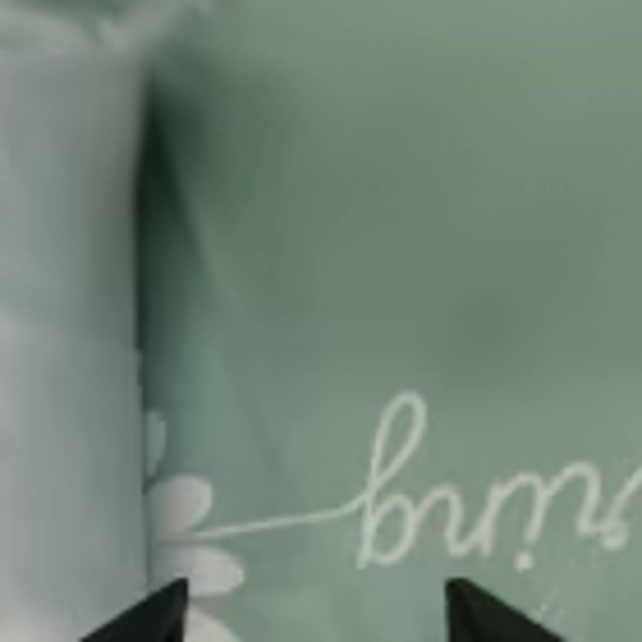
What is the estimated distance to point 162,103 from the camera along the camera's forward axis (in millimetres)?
236

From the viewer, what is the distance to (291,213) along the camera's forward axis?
0.747ft

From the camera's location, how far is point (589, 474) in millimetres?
209

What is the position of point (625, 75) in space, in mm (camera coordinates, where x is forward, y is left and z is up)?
(185, -52, 42)

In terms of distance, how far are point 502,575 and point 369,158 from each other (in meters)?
0.09

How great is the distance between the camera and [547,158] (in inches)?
7.71

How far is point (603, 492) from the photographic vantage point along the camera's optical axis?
20.9 centimetres

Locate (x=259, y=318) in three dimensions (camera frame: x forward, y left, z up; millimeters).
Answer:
(240, 14, 0)

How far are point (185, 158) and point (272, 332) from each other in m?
0.04

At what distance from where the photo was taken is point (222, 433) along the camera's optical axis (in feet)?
0.84

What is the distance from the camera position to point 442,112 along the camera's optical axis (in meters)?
0.20

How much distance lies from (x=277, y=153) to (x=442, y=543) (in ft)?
0.30

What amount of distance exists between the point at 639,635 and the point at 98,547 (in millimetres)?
142

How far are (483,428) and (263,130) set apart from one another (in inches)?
3.07

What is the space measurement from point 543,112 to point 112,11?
0.10 m

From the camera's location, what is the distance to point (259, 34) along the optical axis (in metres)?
0.22

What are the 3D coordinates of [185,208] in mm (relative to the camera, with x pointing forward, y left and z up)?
(242, 31, 25)

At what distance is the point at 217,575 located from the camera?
10.67 inches
